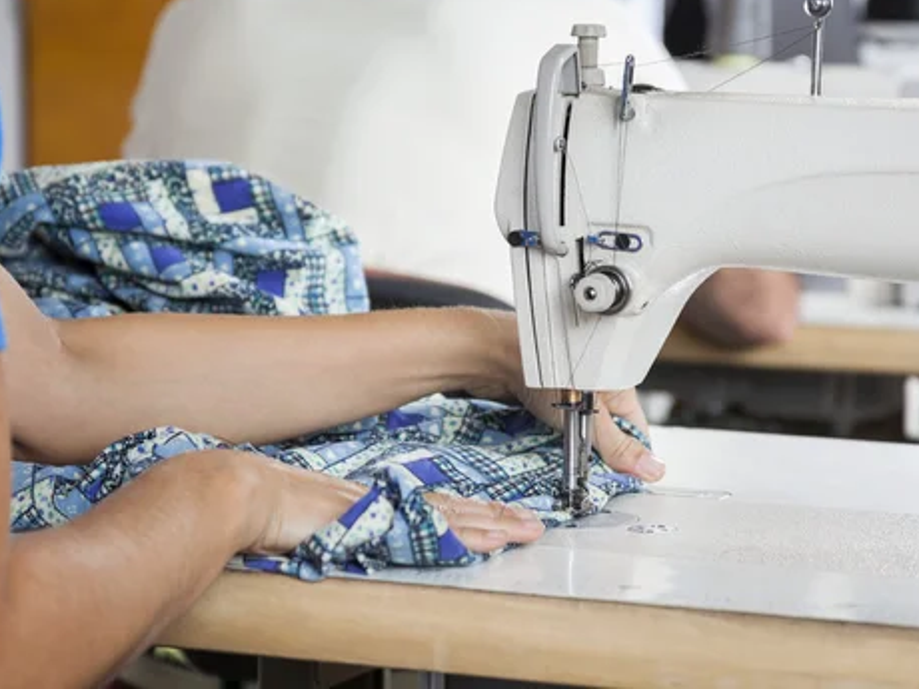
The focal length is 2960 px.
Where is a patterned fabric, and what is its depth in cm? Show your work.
Location: (264, 276)
Opposite edges: (0, 186), (564, 522)
Span in pixels = sqrt((564 - 0)**2 + (522 - 186)**2) = 656 px
Actual span ~ 38.5 cm
Distance from the camera = focal length * actual span / span in pixels = 2960 * 38.5 / 656 = 173.7 cm
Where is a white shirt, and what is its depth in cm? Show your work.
Location: (376, 80)
Opposite edges: (140, 88), (676, 72)
Span in pixels = sqrt((676 - 140)**2 + (88 - 72)**2) = 536 px
Actual span ~ 43.1 cm
Distance from the camera = focal length * actual span / span in pixels = 2960 * 43.1 / 536 = 238.0 cm
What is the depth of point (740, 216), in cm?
155.7
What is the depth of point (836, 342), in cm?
273.5
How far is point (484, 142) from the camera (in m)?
2.360
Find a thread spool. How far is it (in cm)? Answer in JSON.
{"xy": [744, 2], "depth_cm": 329.7}
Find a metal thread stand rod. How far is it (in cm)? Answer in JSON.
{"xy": [818, 14], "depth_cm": 158.2}
